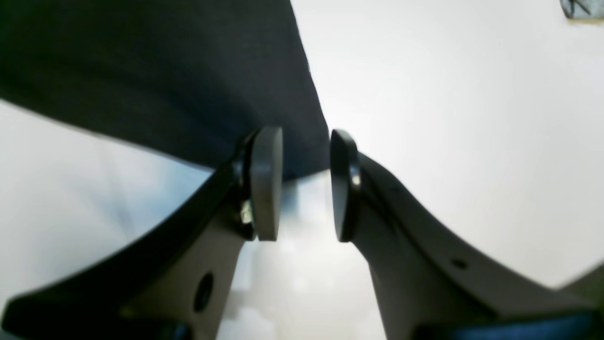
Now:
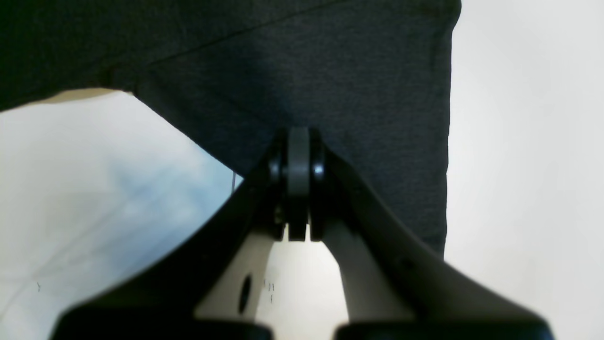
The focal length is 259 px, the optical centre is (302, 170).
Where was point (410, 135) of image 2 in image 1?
[265, 43]
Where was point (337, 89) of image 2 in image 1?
[178, 20]
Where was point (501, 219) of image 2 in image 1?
[380, 97]
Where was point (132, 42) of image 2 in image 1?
out of view
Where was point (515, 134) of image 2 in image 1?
[364, 12]
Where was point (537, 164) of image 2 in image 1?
[395, 35]
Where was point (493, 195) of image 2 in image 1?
[364, 77]
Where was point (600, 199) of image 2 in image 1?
[463, 50]
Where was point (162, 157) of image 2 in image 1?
[24, 145]
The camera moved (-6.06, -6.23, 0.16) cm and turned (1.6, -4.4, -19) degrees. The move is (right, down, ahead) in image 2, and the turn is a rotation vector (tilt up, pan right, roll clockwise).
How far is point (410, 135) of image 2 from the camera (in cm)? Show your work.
Same point in image 1: (265, 43)
Lens distortion: small
Corrected for the turn = (265, 43) rotated by (-1.6, 4.4, 19) degrees = (327, 50)
Disparity in y = 50 - 135 = -85 px
Pixels from centre = 50 - 170 = -120 px
Depth = (focal length * move down - pixels from centre * move ahead) / disparity = (259 * (-6.23) - (-120) * 0.16) / (-85) = (-1613.57 - (-19.2)) / (-85) = -1594.37 / (-85) = 18.8 cm
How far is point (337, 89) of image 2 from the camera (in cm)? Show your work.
Same point in image 1: (178, 20)
Lens distortion: small
Corrected for the turn = (178, 20) rotated by (-1.6, 4.4, 19) degrees = (254, 6)
Disparity in x = 254 - 337 = -83 px
Pixels from centre = 254 - 302 = -48 px
Depth = (focal length * move right - pixels from centre * move ahead) / disparity = (259 * (-6.06) - (-48) * 0.16) / (-83) = (-1569.54 - (-7.68)) / (-83) = -1561.86 / (-83) = 18.8 cm
